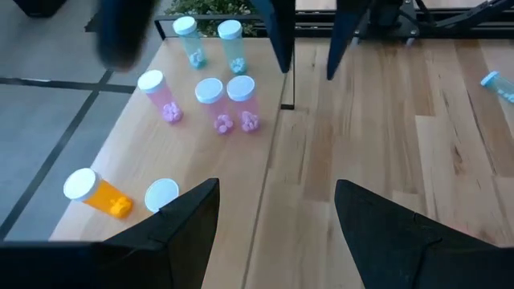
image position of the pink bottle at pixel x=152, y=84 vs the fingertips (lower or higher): higher
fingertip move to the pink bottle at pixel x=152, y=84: left by 11.7 cm; up by 2.5 cm; forward by 16.9 cm
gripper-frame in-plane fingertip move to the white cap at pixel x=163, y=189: left by 8.1 cm; down by 4.0 cm
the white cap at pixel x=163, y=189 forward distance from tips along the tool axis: 7.3 cm
